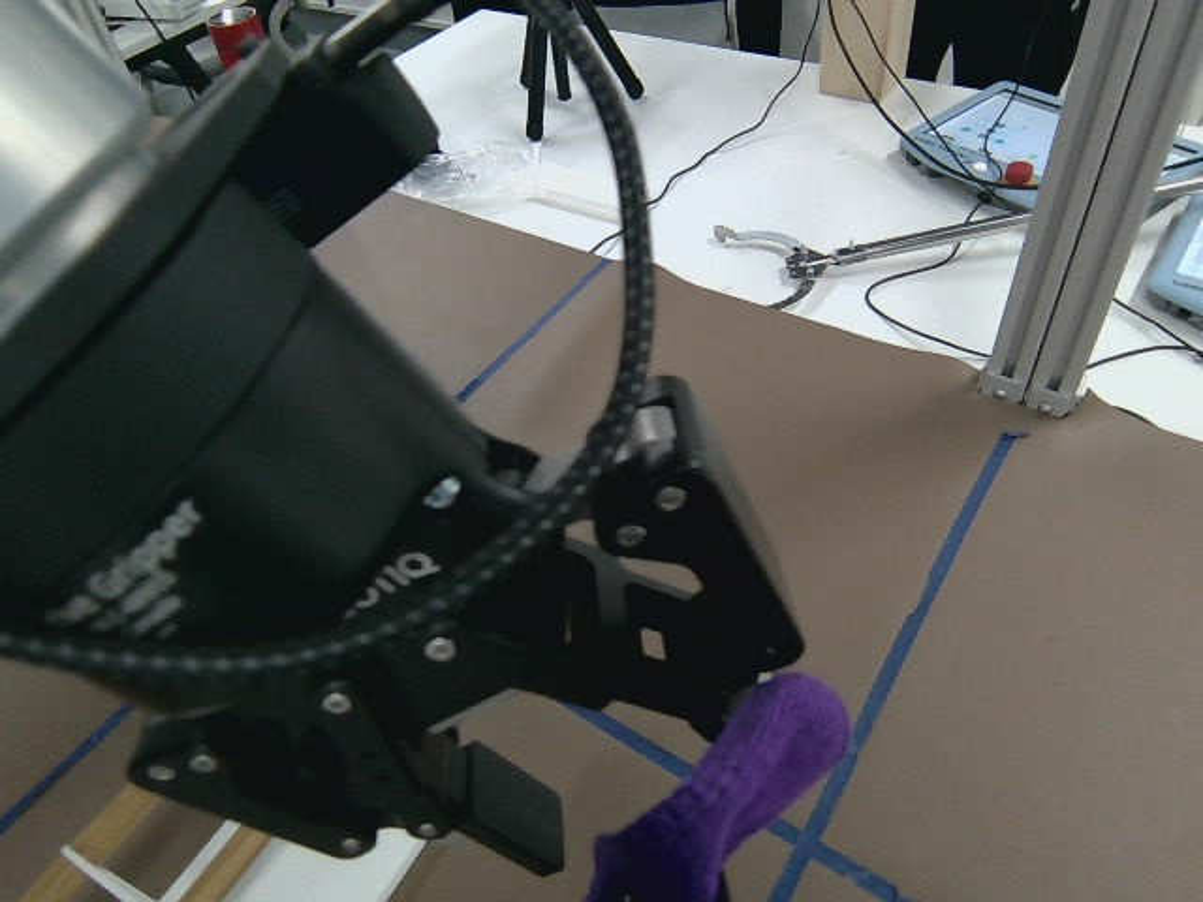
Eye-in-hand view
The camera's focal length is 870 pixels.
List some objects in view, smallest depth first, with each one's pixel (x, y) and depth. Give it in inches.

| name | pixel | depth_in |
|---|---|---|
| aluminium profile post | [1134, 74] | 18.9 |
| metal reacher grabber | [805, 264] | 38.4 |
| clear plastic bag | [495, 173] | 45.4 |

